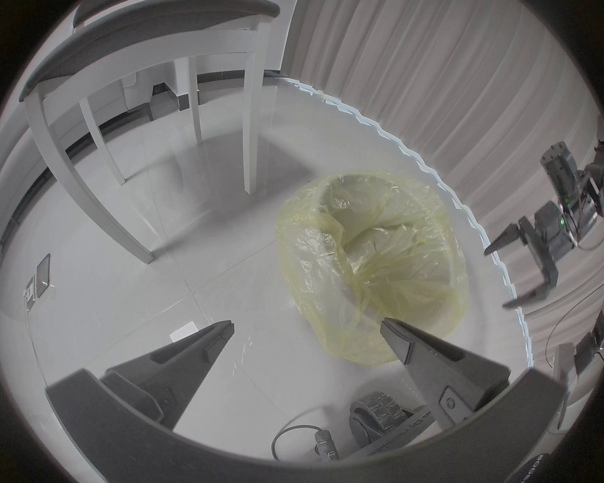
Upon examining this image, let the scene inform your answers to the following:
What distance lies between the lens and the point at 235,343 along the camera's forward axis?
280 millimetres

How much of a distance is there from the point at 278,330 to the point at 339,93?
1737 millimetres

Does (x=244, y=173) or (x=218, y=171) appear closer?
(x=244, y=173)

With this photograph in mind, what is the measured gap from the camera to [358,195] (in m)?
0.232

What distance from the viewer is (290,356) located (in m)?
0.293

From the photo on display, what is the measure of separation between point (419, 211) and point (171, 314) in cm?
50.4

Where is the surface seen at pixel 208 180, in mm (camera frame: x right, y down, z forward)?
(-297, -193, 445)

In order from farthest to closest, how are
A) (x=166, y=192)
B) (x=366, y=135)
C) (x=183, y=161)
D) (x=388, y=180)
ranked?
1. (x=366, y=135)
2. (x=183, y=161)
3. (x=166, y=192)
4. (x=388, y=180)

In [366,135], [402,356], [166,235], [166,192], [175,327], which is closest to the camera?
[402,356]

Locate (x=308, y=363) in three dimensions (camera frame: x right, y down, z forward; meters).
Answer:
(0.011, 0.255, 0.294)

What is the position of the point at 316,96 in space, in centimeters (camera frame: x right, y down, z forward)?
(12.4, -135.7, 119.9)

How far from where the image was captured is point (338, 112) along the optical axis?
3.448ft

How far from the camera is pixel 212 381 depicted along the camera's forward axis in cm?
23.1

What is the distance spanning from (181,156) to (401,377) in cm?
98.6

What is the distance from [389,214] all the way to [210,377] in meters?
0.453

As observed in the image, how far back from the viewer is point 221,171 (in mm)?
475

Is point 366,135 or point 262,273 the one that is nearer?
point 262,273

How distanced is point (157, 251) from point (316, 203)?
40.3cm

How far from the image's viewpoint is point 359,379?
0.296 metres

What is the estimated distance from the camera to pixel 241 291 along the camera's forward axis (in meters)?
0.331

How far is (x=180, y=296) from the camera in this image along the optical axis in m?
0.290

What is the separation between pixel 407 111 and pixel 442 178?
0.552 meters

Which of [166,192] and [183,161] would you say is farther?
[183,161]
